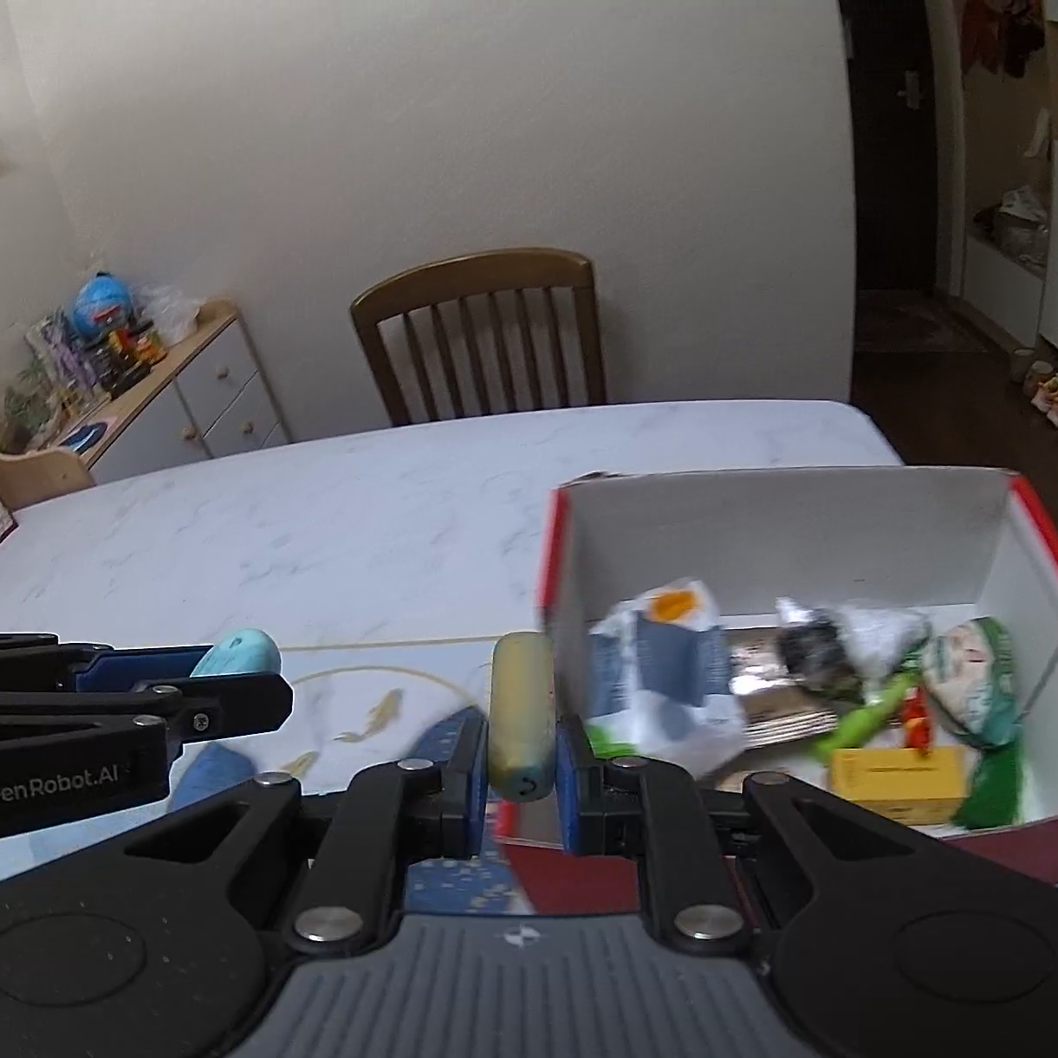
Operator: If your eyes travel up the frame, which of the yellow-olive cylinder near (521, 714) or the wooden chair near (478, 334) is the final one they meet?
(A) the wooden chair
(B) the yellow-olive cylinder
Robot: (A)
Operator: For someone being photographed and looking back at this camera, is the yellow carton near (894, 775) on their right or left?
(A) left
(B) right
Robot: (A)
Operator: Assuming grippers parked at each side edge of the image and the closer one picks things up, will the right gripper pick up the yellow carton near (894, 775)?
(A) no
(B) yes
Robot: (B)
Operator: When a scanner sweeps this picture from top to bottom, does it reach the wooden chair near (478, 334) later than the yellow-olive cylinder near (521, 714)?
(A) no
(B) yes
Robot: (A)
